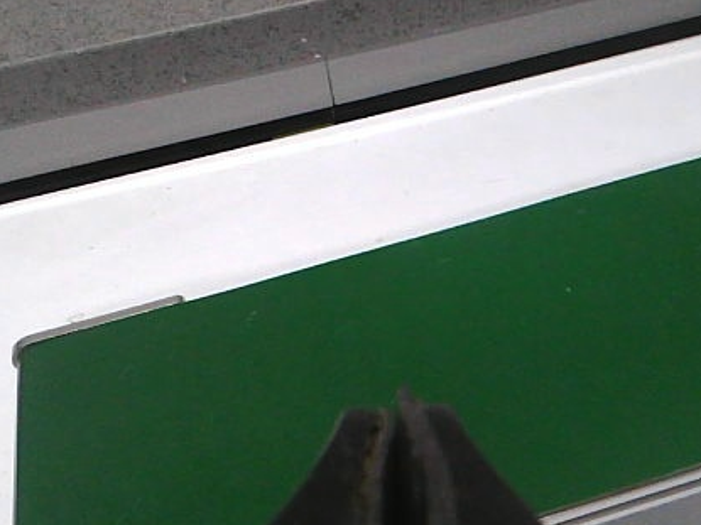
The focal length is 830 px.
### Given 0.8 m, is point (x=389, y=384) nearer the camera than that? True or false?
True.

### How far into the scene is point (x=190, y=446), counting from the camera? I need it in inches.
13.4

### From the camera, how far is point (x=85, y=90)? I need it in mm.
513

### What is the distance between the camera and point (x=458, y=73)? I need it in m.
0.576

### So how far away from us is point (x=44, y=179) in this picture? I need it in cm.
56.6

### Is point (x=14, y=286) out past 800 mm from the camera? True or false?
False.

